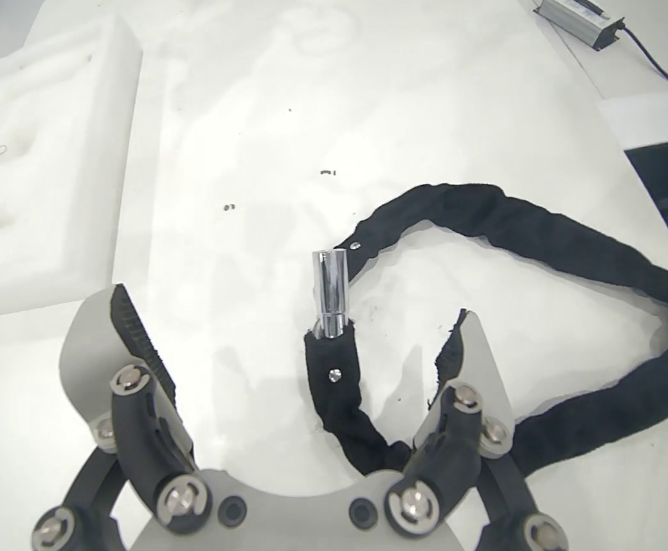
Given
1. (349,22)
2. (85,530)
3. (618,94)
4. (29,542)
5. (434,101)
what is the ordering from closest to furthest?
(85,530) → (29,542) → (434,101) → (349,22) → (618,94)

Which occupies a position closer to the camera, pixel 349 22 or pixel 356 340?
pixel 356 340

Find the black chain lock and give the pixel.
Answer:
(580, 254)

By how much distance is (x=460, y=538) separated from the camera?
14.4 centimetres

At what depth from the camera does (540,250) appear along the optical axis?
0.630 ft

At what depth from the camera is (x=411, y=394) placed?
0.574 ft

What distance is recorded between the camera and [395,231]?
0.655 feet

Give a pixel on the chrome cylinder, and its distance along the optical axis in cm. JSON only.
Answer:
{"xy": [329, 292], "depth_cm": 16.5}

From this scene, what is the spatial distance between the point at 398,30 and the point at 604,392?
1.077 feet

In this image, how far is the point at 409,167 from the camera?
0.237 metres

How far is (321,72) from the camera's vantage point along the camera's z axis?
0.286 metres

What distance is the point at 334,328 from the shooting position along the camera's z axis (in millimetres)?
166

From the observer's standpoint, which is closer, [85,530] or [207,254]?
[85,530]

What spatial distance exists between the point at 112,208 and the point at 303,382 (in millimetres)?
214

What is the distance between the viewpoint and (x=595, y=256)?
0.182 m

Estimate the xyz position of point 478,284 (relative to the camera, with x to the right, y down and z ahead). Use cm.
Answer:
(8.8, 0.6, 19.8)

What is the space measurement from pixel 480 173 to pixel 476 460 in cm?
20.6

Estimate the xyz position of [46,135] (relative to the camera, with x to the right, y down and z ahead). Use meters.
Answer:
(-0.258, -0.129, 0.247)

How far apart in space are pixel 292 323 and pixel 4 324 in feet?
0.792
